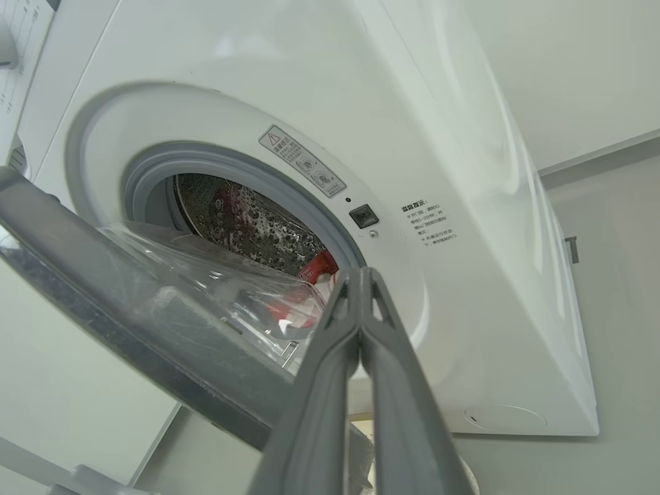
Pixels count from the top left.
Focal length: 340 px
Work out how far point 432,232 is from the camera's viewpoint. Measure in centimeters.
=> 29.7 cm
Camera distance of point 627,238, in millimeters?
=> 659 mm
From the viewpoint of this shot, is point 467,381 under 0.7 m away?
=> yes
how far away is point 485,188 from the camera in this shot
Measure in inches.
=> 12.2 in
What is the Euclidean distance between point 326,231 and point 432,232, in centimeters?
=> 10.4 cm
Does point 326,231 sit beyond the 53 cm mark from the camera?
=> no
